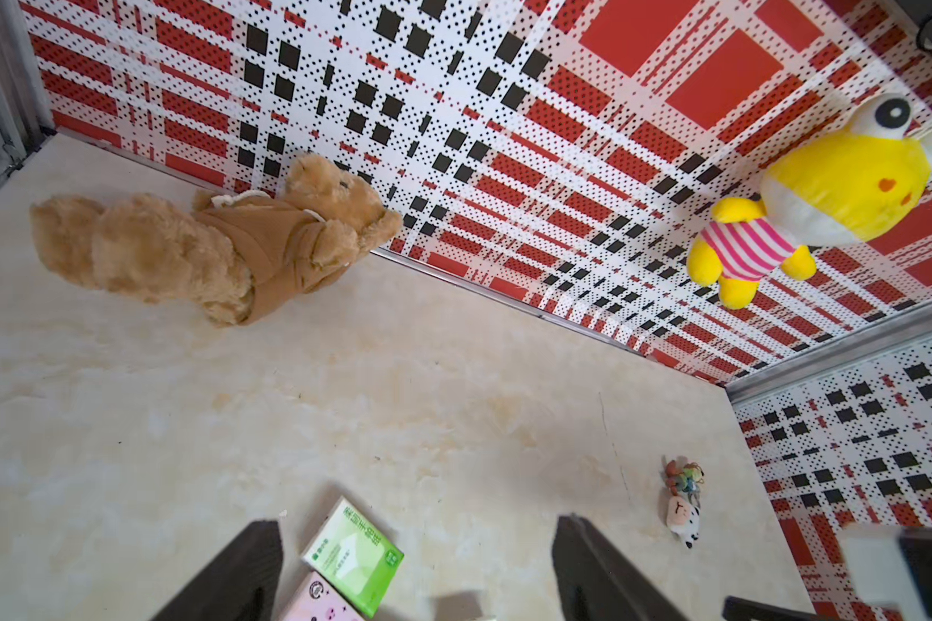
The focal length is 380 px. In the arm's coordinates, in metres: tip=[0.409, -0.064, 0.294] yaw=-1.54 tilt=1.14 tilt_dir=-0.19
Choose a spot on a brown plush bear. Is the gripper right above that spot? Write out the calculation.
Brown plush bear: at (219, 245)
Spot straight below the gripper: (261, 591)
Offset right in the picture ≈ -0.094 m
Offset up in the picture ≈ 0.206 m
Picture right, in the arm's axes = (cos(yaw), sin(yaw)) = (cos(-1.54), sin(-1.54)) = (0.031, -1.000)
Picture up, in the arm's axes = (-sin(yaw), cos(yaw)) = (1.000, 0.031)
Move = offset right × picture right + offset up × picture up = -0.094 × (0.031, -1.000) + 0.206 × (1.000, 0.031) = (0.203, 0.100) m
New position = tip + move = (0.409, -0.064) + (0.203, 0.100) = (0.612, 0.036) m
Length of the move = √(0.203² + 0.100²) = 0.226 m
Lined up (within 0.02 m)? 0.226 ≥ 0.02, so no
